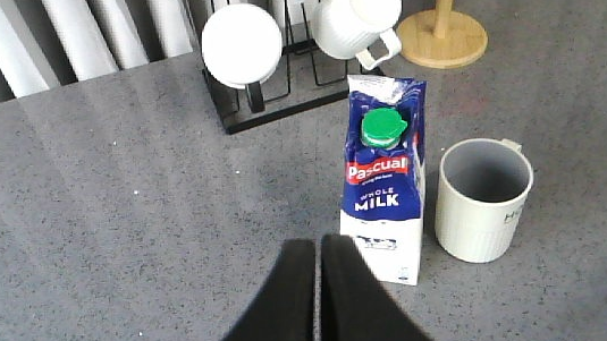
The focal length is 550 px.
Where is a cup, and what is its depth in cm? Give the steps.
Pixel: (486, 173)
Edges: (477, 261), (490, 140)
Size in the image = sqrt((490 - 477)**2 + (261 - 140)**2) = 122 px
Actual size ~ 11.9 cm
Depth = focal length * actual size / size in the image = 550 * 11.9 / 122 = 53.6 cm
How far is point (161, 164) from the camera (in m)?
0.669
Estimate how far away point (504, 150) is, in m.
0.535
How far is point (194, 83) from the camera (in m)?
0.774
